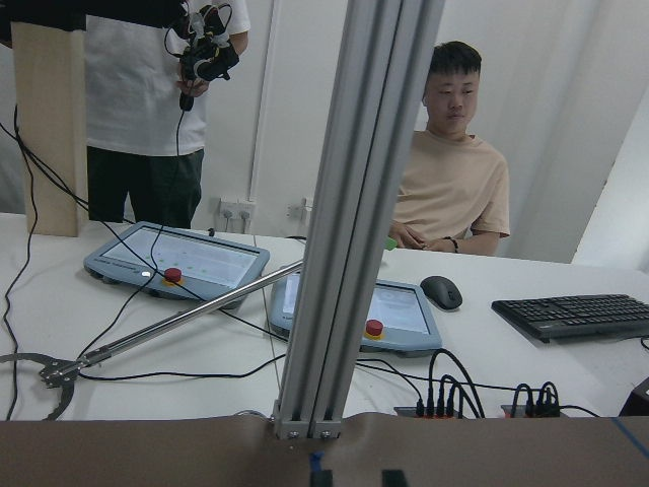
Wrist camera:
Prompt: Point x=340, y=135 — depth?
Response: 34.2 centimetres

Prompt: What's the distance to point x=123, y=77 from the camera position?
Response: 110.6 centimetres

Prompt: Find the distance between point x=502, y=181 and the camera.
Response: 152.6 centimetres

Prompt: Please compute the straight-line distance between point x=636, y=304 and point x=502, y=181.
Response: 58.9 centimetres

